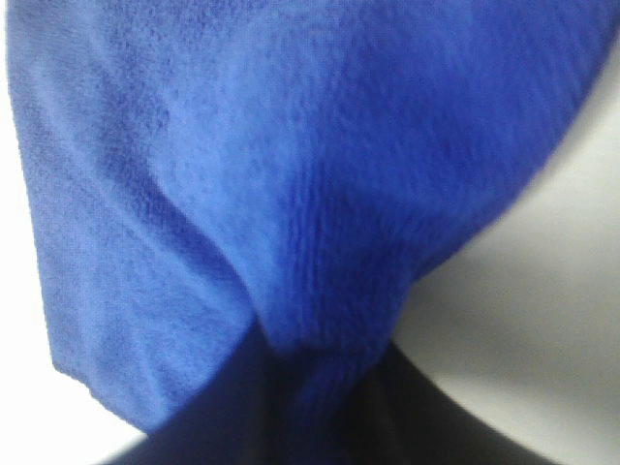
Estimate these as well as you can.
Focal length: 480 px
Point (496, 353) — depth? No need to be exact. Answer: 9 cm.
Point (22, 365) — depth? No need to be exact. Answer: 23 cm.
Point (21, 260) — depth? No need to be exact. Answer: 20 cm.
Point (285, 400) — depth? No need to be exact. Answer: 9 cm.
Point (249, 444) — depth? No need to be exact. Answer: 6 cm.
